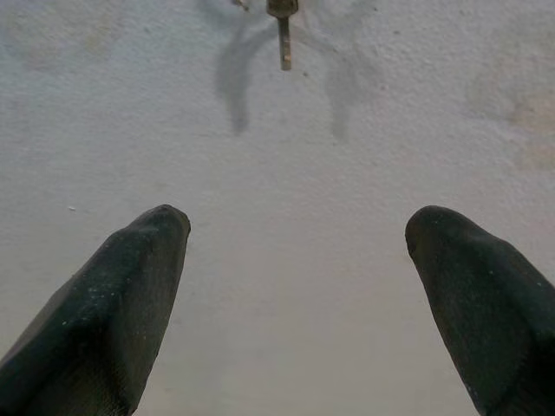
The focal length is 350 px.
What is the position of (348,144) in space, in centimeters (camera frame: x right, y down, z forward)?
(4.3, -3.3, 20.9)

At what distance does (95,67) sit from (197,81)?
0.056m

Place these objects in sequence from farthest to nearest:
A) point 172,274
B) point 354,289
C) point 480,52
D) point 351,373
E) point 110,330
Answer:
point 351,373
point 354,289
point 480,52
point 172,274
point 110,330

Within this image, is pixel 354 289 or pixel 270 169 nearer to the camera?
pixel 270 169

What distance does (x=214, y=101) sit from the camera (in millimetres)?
200

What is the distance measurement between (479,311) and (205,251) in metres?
0.227

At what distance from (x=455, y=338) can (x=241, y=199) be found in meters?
0.178

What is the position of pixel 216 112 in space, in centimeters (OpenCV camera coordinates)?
(-3.4, -5.0, 20.4)

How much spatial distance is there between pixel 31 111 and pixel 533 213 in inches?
12.66

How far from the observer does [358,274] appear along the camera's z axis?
27.5cm

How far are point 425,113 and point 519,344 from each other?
159mm

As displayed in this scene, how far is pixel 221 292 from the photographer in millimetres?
303

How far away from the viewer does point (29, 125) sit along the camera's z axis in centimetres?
21.9

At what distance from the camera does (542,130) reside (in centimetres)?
19.4

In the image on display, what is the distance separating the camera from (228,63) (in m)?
0.187

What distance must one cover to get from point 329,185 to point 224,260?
0.108 metres

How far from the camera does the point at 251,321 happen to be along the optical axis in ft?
1.066

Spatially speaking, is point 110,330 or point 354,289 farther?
point 354,289

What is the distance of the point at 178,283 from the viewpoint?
93mm

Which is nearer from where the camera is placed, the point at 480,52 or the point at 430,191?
the point at 480,52

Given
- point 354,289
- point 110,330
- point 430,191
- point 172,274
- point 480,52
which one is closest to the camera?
point 110,330

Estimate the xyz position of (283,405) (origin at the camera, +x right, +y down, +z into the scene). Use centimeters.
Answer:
(0.9, 25.1, 42.5)

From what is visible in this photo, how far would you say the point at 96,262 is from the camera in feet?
0.222
